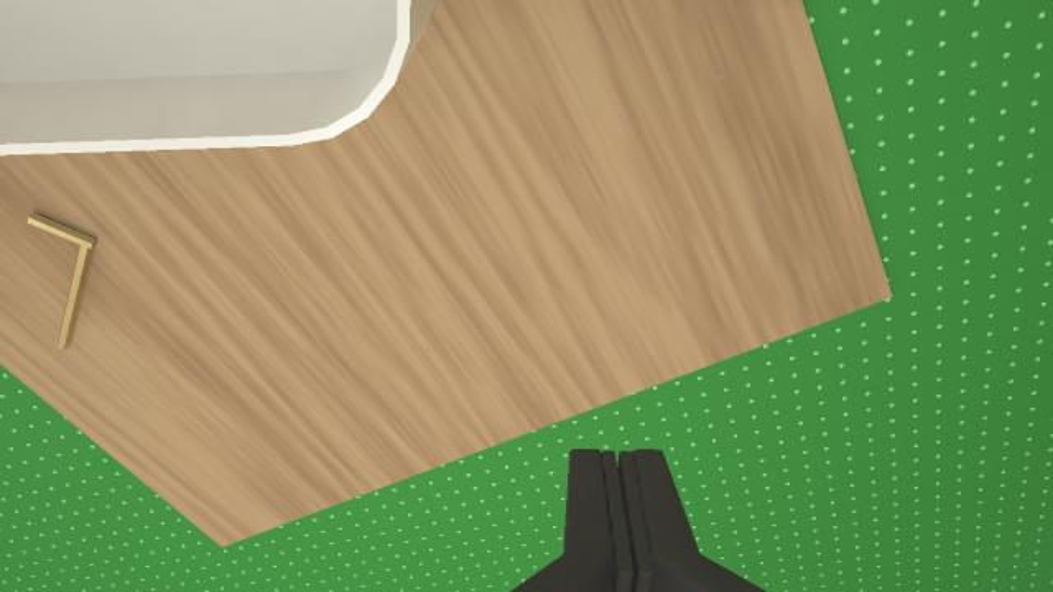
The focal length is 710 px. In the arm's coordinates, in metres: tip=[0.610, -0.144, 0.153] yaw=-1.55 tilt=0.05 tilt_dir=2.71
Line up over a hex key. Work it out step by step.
Hex key: at (78, 273)
Spot straight below the gripper: (581, 172)
Offset right in the image ≈ -0.173 m
Offset up in the image ≈ -0.041 m
Image right, in the arm's axes = (cos(yaw), sin(yaw)) = (cos(-1.55), sin(-1.55)) = (0.021, -1.000)
Image up, in the arm's axes = (-sin(yaw), cos(yaw)) = (1.000, 0.021)
Move = offset right × image right + offset up × image up = -0.173 × (0.021, -1.000) + (-0.041) × (1.000, 0.021) = (-0.045, 0.172) m
Goal = tip + move = (0.610, -0.144) + (-0.045, 0.172) = (0.565, 0.028) m
Distance to move = √((-0.045)² + 0.172²) = 0.178 m
Lined up already (within 0.02 m)? 0.178 ≥ 0.02, so no
